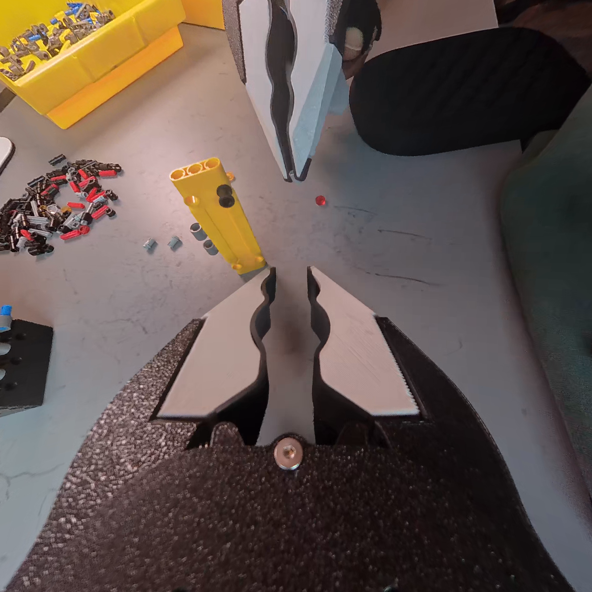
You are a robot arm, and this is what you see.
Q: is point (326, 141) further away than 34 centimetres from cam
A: no
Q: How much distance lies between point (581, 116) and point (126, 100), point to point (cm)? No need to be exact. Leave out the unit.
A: 42
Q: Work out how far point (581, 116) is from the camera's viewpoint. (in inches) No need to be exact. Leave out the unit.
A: 5
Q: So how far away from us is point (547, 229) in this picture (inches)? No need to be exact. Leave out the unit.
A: 6
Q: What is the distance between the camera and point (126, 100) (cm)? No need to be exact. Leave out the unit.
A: 30
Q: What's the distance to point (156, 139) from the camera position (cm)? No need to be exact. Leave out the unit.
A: 26
